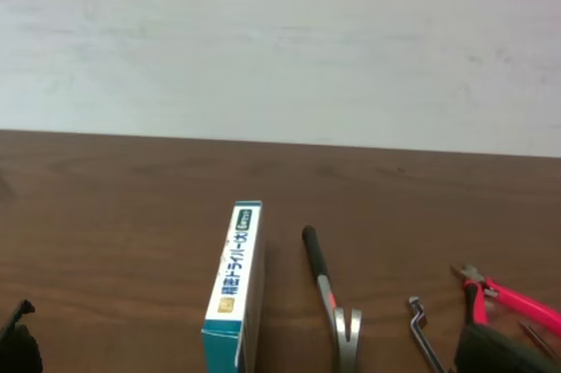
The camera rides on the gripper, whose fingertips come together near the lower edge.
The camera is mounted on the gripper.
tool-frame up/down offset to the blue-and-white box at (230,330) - down: 8.0 centimetres
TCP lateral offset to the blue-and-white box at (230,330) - left: 0.7 centimetres
